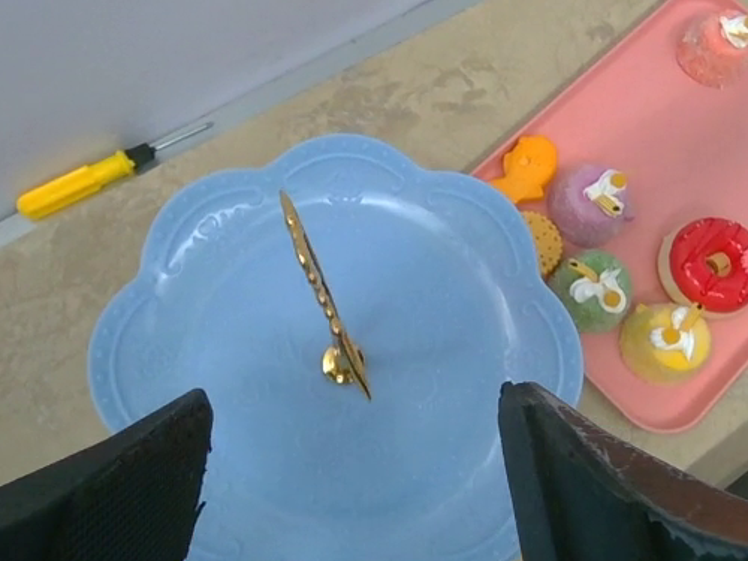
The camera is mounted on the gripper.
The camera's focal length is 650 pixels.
Operator: How far should the end effector advance along its axis to be level with the yellow-handled screwdriver? Roughly is fine.
Robot: Still 28 centimeters.
Operator: What lateral offset separates the pink tray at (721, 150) from the gripper's fingertips? Roughly is fine.
Robot: Roughly 25 centimeters to the right for the pink tray.
Operator: how far ahead along the gripper direction is the pink tray
Roughly is fine.
Robot: 31 centimeters.
Operator: How far across, left or right, is the yellow-handled screwdriver from the jaws? Roughly is fine.
Robot: For the yellow-handled screwdriver: 23 centimeters to the left.
